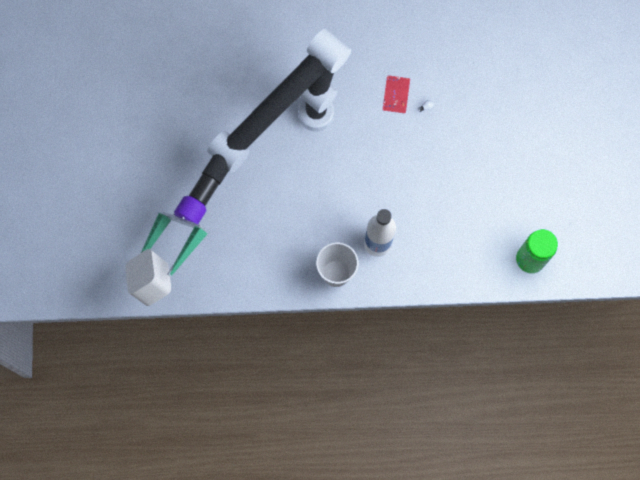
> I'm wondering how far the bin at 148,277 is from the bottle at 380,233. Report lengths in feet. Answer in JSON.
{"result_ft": 1.6}
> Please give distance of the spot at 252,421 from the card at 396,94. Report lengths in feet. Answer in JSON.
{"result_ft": 3.6}
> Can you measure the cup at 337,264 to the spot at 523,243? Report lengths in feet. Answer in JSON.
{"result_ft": 1.3}
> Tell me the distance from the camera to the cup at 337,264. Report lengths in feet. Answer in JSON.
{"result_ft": 8.6}
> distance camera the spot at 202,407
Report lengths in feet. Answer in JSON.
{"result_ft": 11.0}
